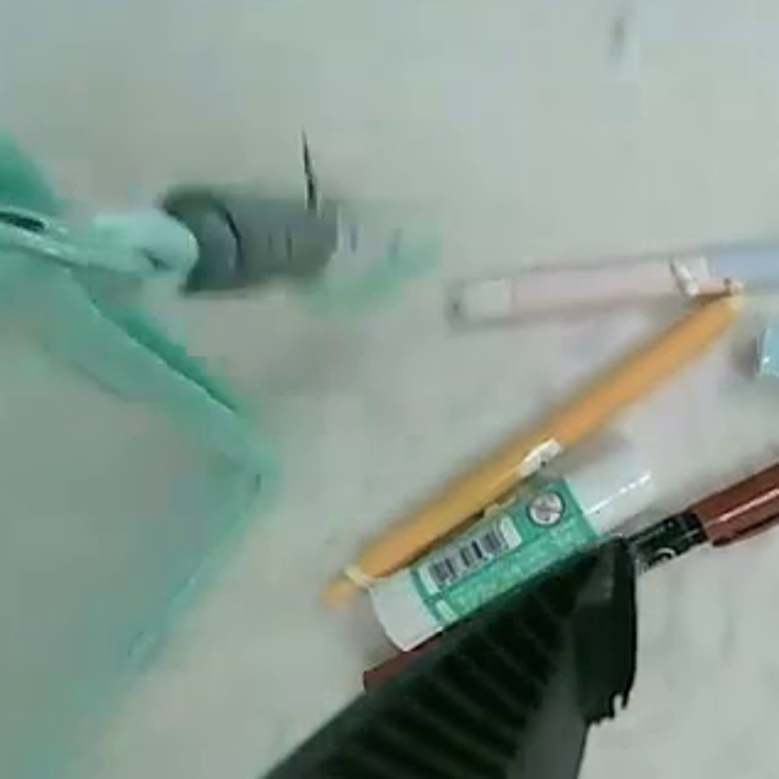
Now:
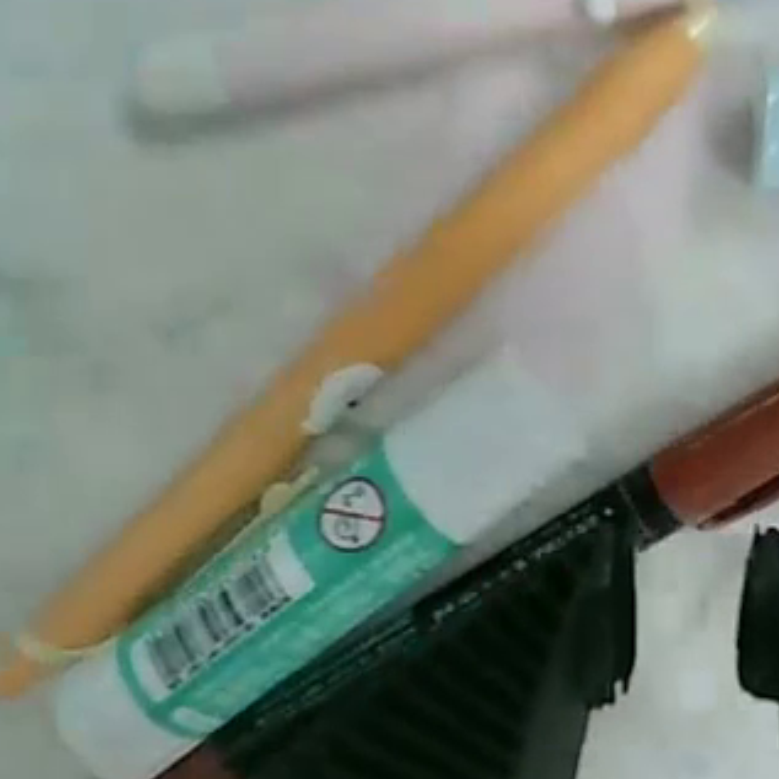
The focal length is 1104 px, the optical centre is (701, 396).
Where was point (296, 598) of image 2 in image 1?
[511, 547]
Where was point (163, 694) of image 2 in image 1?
[435, 590]
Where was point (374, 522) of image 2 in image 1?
[557, 513]
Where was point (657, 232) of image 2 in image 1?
[706, 395]
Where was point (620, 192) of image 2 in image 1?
[690, 374]
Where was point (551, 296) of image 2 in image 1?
[650, 421]
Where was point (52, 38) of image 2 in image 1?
[422, 274]
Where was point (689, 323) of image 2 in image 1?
[718, 441]
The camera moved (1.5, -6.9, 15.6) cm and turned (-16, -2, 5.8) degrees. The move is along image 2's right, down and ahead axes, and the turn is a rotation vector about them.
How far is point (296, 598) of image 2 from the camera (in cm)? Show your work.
Same point in image 1: (511, 547)
Lens distortion: small
With the camera's turn undone = (511, 547) rotated by (16, 2, -5.8) degrees = (551, 254)
Parallax in y = 254 - 598 = -344 px
Pixels from centre = 254 - 396 = -142 px
Depth = (focal length * move down - pixels from centre * move ahead) / parallax = (1104 * (-6.9) - (-142) * 15.6) / (-344) = (-7617.6 - (-2215.2)) / (-344) = -5402.4 / (-344) = 15.7 cm
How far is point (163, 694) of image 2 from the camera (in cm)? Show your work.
Same point in image 1: (435, 590)
Lens distortion: small
With the camera's turn undone = (435, 590) rotated by (16, 2, -5.8) degrees = (484, 303)
Parallax in y = 303 - 694 = -391 px
Pixels from centre = 303 - 396 = -93 px
Depth = (focal length * move down - pixels from centre * move ahead) / parallax = (1104 * (-6.9) - (-93) * 15.6) / (-391) = (-7617.6 - (-1450.8)) / (-391) = -6166.8 / (-391) = 15.8 cm
